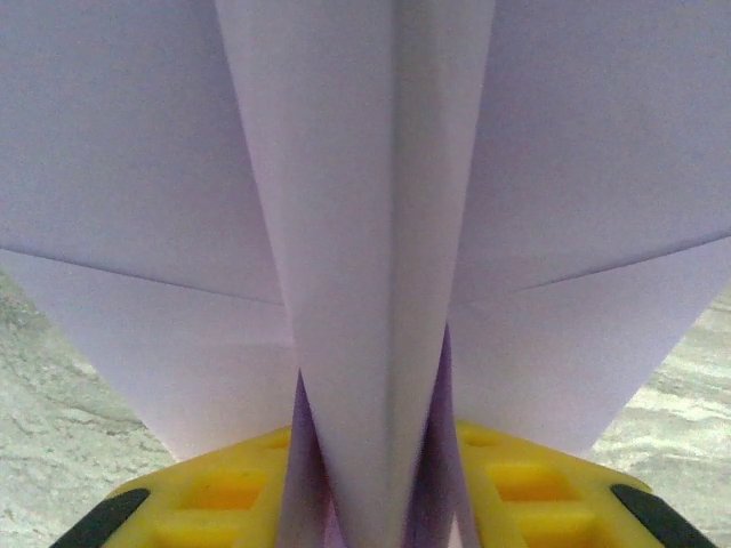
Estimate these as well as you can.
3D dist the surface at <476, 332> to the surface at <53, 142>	8 cm
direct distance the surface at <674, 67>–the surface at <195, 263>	8 cm
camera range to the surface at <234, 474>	7 cm
